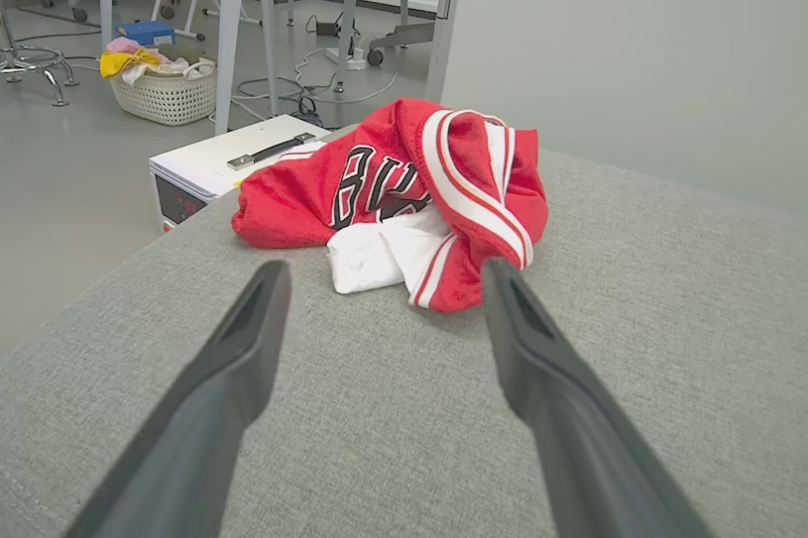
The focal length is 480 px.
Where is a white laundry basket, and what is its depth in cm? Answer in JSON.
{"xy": [165, 98], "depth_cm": 129.8}
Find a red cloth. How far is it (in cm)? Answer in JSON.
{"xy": [425, 153], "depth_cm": 32.3}
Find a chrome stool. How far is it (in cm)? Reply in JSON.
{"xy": [11, 58], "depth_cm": 142.4}
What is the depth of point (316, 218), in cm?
34.1
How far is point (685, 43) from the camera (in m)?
0.601
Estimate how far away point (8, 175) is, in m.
1.149
